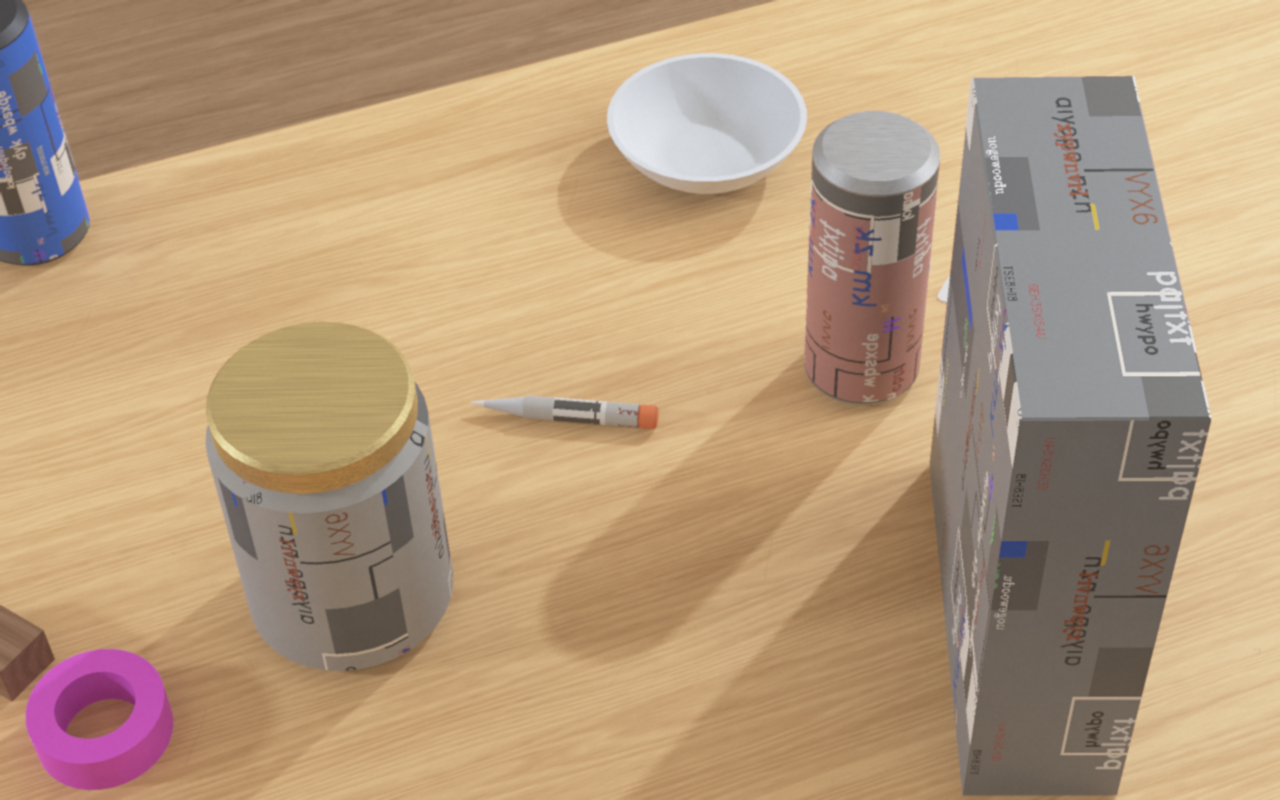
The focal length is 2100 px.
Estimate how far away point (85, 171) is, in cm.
248.5
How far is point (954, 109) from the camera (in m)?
1.091
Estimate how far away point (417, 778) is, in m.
0.824
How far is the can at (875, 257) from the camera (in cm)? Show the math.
Physical size ≈ 5.2 cm
Endpoints: (808, 255), (929, 260)
Apparent size = √((929 − 808)² + (260 − 255)²) = 121 px
Distance from the camera = focal length × physical size ÷ apparent size = 2100 × 5.2 ÷ 121 = 90.2 cm
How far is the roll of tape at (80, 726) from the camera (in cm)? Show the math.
Physical size ≈ 5.4 cm
Endpoints: (34, 747), (165, 691)
Apparent size = √((165 − 34)² + (747 − 691)²) = 142 px
Distance from the camera = focal length × physical size ÷ apparent size = 2100 × 5.4 ÷ 142 = 79.9 cm
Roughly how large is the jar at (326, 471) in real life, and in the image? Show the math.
Physical size ≈ 14.4 cm
Endpoints: (290, 326), (375, 665)
Apparent size = √((375 − 290)² + (665 − 326)²) = 349 px
